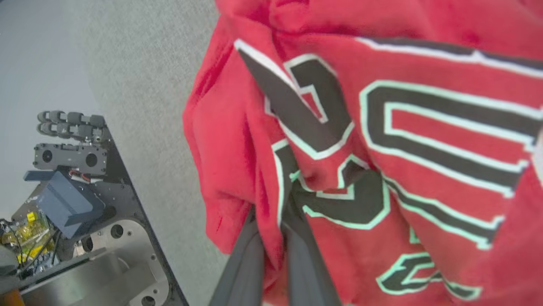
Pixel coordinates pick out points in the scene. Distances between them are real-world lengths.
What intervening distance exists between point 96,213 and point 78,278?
0.394 feet

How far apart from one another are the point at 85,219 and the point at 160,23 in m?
0.338

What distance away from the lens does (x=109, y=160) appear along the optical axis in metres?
0.341

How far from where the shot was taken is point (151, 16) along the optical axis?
0.497ft

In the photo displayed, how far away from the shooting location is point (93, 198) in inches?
13.12

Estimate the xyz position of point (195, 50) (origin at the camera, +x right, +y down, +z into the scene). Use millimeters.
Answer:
(-53, -71, 146)

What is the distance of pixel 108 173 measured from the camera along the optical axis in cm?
34.1

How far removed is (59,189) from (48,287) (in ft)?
0.602

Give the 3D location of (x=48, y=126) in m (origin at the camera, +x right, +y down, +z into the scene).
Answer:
(-0.372, -0.043, 0.334)

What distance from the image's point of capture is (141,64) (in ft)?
0.515

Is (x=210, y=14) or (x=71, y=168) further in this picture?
(x=71, y=168)

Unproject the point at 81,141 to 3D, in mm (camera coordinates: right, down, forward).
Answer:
(-326, -18, 350)

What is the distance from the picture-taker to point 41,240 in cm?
33.9

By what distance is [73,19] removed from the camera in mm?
172

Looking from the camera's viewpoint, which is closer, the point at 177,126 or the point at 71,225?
the point at 177,126

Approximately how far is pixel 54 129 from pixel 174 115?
0.341 metres

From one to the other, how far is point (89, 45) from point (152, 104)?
0.268 ft

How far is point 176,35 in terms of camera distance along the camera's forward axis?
0.487 ft

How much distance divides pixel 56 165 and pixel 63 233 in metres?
0.117

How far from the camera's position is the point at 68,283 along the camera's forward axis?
222 millimetres

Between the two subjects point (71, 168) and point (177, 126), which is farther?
point (71, 168)
